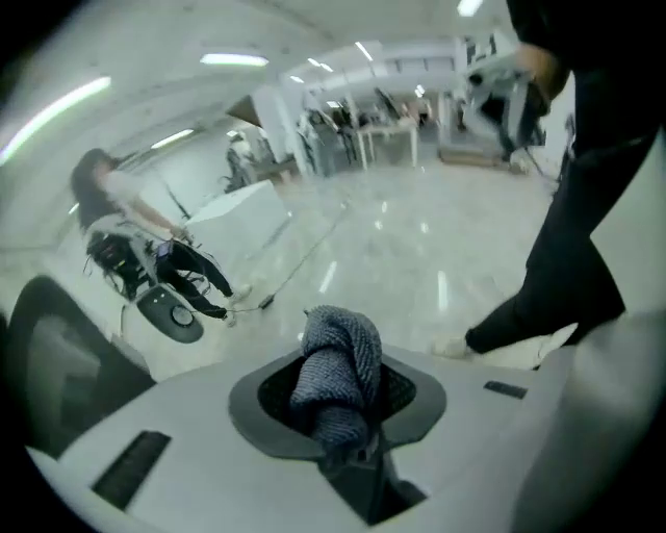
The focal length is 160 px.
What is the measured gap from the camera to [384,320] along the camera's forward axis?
0.875 meters

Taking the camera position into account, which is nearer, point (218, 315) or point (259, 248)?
point (218, 315)

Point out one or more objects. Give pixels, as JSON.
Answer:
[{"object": "bunched cloth", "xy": [334, 376]}]

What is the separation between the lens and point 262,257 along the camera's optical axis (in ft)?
5.399

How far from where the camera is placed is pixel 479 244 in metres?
1.004

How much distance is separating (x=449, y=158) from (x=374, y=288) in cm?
323.7

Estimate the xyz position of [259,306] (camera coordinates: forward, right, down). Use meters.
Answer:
(1.190, -0.597, 0.333)

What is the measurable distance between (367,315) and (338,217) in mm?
1228

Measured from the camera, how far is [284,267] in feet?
4.742

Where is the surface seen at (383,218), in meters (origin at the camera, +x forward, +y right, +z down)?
(1.547, 0.522, -0.495)

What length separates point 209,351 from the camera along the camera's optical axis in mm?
1026

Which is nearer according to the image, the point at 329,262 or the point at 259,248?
the point at 329,262

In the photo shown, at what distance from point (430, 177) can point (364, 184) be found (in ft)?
3.370

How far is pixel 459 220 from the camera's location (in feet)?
4.081

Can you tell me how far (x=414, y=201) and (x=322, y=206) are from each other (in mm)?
1188

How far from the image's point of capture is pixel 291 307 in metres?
1.118

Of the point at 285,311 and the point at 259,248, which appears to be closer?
the point at 285,311

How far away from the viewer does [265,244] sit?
1818 millimetres
